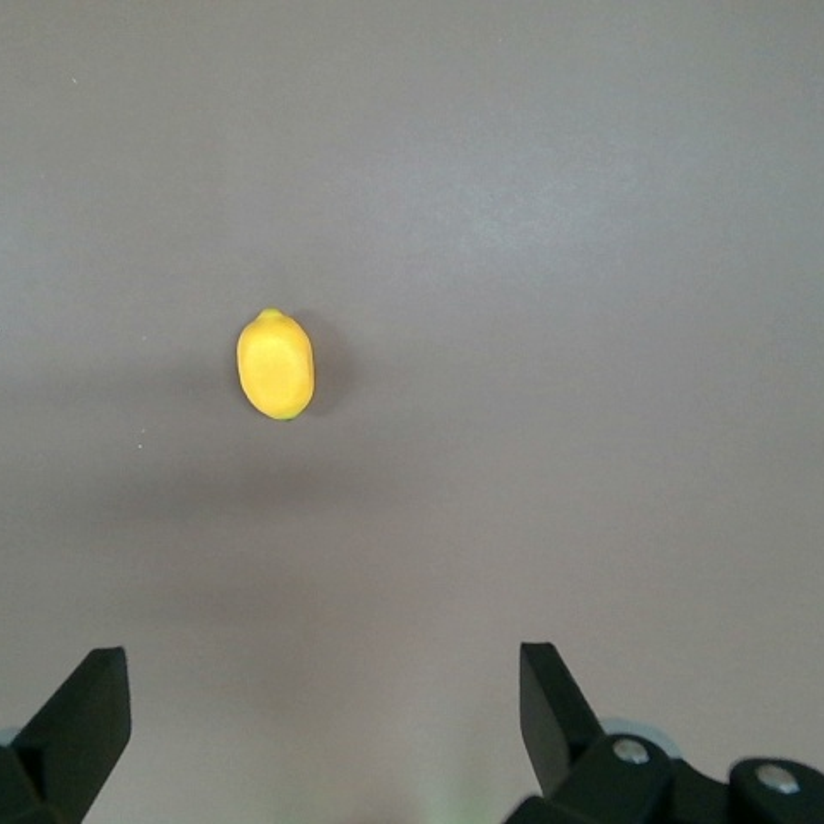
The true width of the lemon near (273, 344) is 5.9 cm.
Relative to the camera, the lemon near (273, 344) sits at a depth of 52.2 cm.
